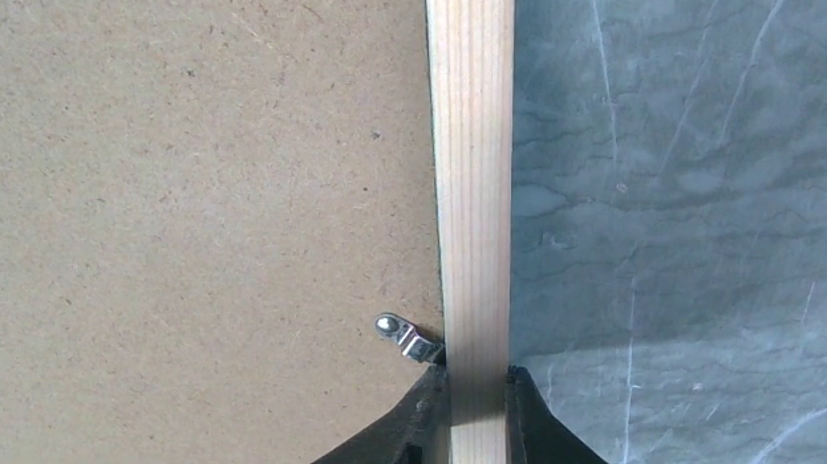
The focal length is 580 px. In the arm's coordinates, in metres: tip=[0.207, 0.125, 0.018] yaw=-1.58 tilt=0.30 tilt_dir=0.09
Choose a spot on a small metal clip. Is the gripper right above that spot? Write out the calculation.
Small metal clip: at (397, 328)
Where the gripper would land: (478, 377)
Error right in the picture ≈ -0.021 m
Error up in the picture ≈ 0.012 m
Picture right, in the arm's axes = (cos(yaw), sin(yaw)) = (cos(-1.58), sin(-1.58)) = (-0.009, -1.000)
Picture up, in the arm's axes = (-sin(yaw), cos(yaw)) = (1.000, -0.009)
Move = error right * picture right + error up * picture up = -0.021 * (-0.009, -1.000) + 0.012 * (1.000, -0.009) = (0.012, 0.021) m
Goal = tip + move = (0.207, 0.125) + (0.012, 0.021) = (0.219, 0.146) m
Length of the move = sqrt(0.012^2 + 0.021^2) = 0.024 m
Lined up (within 0.02 m)? 0.024 >= 0.02, so no
